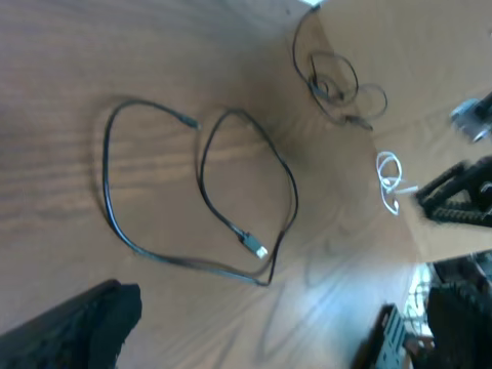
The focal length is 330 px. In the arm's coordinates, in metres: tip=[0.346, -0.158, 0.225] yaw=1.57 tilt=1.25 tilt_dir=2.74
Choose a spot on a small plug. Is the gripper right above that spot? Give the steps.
Small plug: pixel (249, 241)
Going straight down, the gripper lands at: (13, 361)
Gap right in the picture ≈ 0.196 m
Gap up in the picture ≈ 0.156 m
Picture right, in the arm's axes = (cos(yaw), sin(yaw)) = (cos(1.57), sin(1.57)) = (0.001, 1.000)
Picture up, in the arm's axes = (-sin(yaw), cos(yaw)) = (-1.000, 0.001)
Move = gap right * picture right + gap up * picture up = 0.196 * (0.001, 1.000) + 0.156 * (-1.000, 0.001) = (-0.156, 0.196) m
Target = tip + move = (0.346, -0.158) + (-0.156, 0.196) = (0.190, 0.038) m
Length of the move = sqrt((-0.156)^2 + 0.196^2) = 0.251 m
Lined up (within 0.02 m)? 0.251 >= 0.02, so no
